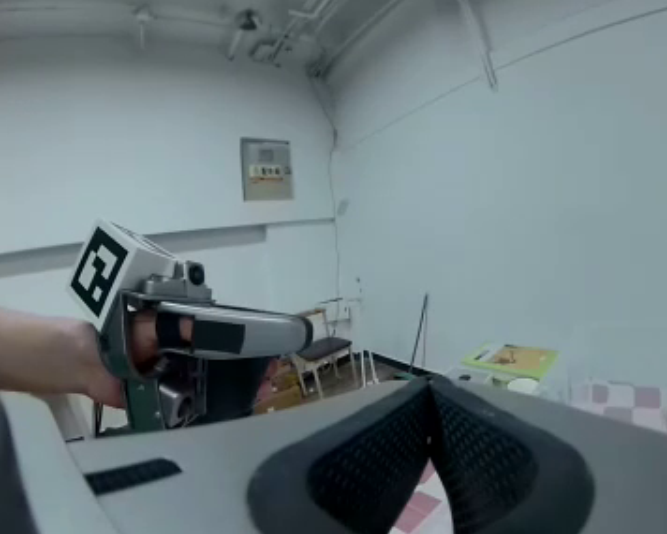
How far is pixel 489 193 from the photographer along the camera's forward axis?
1.425m

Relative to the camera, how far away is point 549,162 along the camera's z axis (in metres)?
1.078

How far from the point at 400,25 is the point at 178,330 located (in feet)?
8.476

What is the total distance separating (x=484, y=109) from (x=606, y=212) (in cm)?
93.2

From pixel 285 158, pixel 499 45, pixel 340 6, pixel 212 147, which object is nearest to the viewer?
pixel 499 45

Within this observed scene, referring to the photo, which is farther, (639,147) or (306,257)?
(306,257)

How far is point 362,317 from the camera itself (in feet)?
9.181

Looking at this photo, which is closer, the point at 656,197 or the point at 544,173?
the point at 656,197

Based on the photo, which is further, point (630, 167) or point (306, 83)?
point (306, 83)

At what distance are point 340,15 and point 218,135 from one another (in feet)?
4.884

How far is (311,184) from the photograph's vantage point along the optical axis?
2721mm

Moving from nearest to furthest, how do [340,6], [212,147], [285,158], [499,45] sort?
[499,45] → [340,6] → [212,147] → [285,158]

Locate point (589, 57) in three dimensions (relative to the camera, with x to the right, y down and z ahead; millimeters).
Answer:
(1147, -1034, 761)

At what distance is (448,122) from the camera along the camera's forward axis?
158.6 centimetres

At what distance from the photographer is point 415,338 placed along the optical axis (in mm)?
2213

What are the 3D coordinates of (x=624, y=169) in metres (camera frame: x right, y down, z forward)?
(1.258, -0.429, 0.763)

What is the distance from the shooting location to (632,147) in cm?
71.0

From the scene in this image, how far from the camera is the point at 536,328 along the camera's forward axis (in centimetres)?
130.6

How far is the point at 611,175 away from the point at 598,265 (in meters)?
0.453

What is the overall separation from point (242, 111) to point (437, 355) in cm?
261.7

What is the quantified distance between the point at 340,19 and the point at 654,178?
8.971 ft

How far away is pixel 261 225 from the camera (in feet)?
8.430

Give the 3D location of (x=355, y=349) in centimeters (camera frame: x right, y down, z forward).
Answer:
(19.3, 82.8, 286.0)
